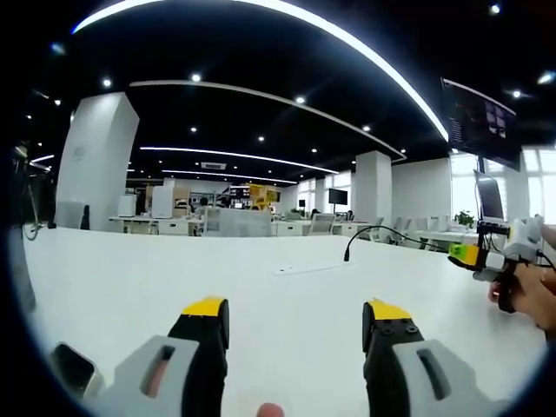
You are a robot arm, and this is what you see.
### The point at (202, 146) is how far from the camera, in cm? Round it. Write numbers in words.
Four hundred fifty-three centimetres

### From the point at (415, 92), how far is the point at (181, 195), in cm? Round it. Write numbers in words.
Three hundred seventy-eight centimetres

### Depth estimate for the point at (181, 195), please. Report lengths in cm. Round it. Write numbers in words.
Two hundred fifty-four centimetres

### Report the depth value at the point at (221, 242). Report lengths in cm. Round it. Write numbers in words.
Eighty-two centimetres

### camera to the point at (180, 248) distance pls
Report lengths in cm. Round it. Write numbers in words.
Sixty-one centimetres

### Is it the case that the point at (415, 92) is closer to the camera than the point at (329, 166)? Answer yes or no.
Yes

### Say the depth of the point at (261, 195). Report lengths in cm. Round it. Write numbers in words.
Two hundred seventy-five centimetres

